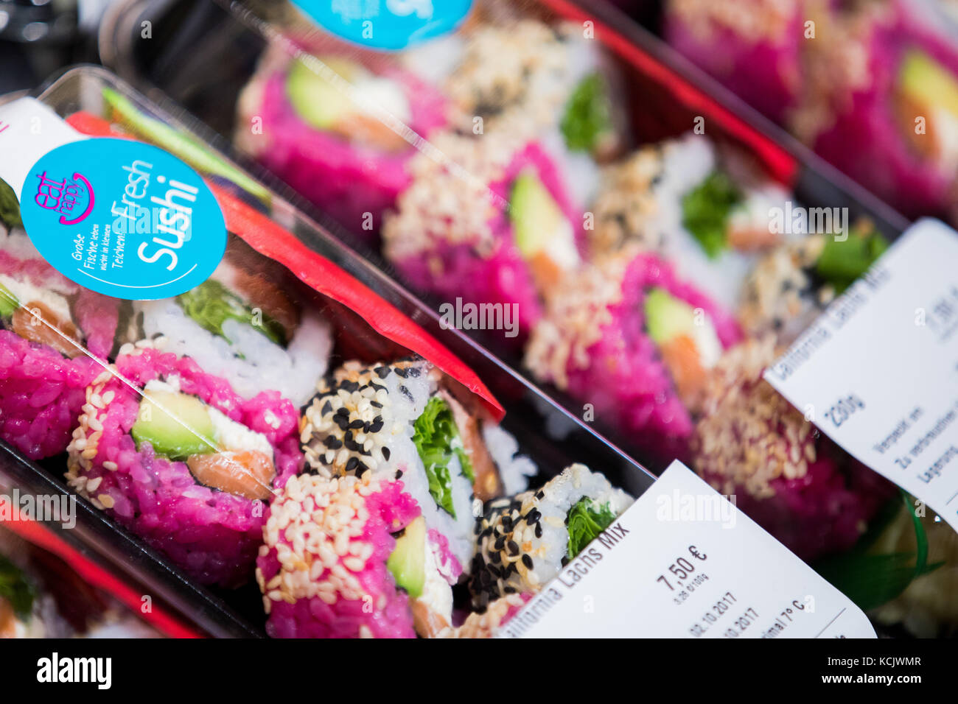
What is the distance between the camera and the sesame coated sushi roll @ (183,459) in inches? Return JSON. Answer: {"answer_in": 9.6}
From where the camera stands, is the printed price tag @ (686,579) or pixel (853,166) closer? Return JSON. Answer: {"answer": "printed price tag @ (686,579)"}
Can you tell how far the salmon slice @ (475,450) is from the camera in inches? Return JSON. Answer: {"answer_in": 10.2}
Which object, the avocado slice @ (175,424) or pixel (898,172), has more distance to the camera? Return JSON. Answer: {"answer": "pixel (898,172)"}
Please give distance of the blue round sticker @ (124,217) from the printed price tag @ (686,579). In inches, please. Return JSON. Answer: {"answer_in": 5.1}
depth of the blue round sticker @ (124,217)
In inches, please. Return JSON. Answer: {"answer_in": 9.9}
How much distance lies between the sesame coated sushi roll @ (183,459) and the salmon slice @ (475,450), point to point in inches? Return JSON. Answer: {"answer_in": 2.3}
